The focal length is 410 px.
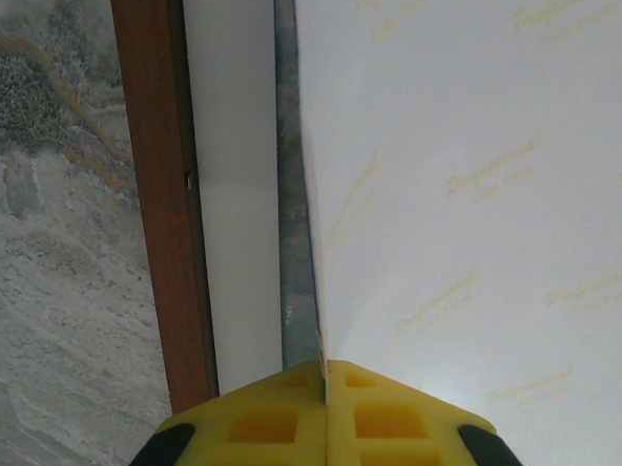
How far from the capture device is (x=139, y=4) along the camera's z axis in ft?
0.357

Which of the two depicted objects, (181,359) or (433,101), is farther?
(181,359)

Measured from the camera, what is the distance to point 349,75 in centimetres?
12.1

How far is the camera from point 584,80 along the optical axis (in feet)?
0.385

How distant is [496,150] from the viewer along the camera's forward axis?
12.6 cm

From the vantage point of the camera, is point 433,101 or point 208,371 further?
point 208,371

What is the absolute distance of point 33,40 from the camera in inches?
4.92

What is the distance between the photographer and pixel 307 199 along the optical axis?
5.37 inches

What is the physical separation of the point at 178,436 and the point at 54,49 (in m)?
0.122

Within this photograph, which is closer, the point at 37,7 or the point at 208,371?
the point at 37,7

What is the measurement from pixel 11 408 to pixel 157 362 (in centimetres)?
7.5

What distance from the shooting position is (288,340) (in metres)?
0.157

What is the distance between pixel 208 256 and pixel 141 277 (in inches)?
1.10

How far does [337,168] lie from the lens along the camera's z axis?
0.432 feet

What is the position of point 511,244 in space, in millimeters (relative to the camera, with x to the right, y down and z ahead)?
(68, 4, 137)

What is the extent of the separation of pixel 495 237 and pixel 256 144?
8.5 cm

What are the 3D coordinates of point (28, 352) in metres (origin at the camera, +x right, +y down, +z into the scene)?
(-0.115, 0.049, 0.169)

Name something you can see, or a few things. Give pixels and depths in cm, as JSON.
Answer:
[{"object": "white mat strip", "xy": [237, 187], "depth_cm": 13.7}]
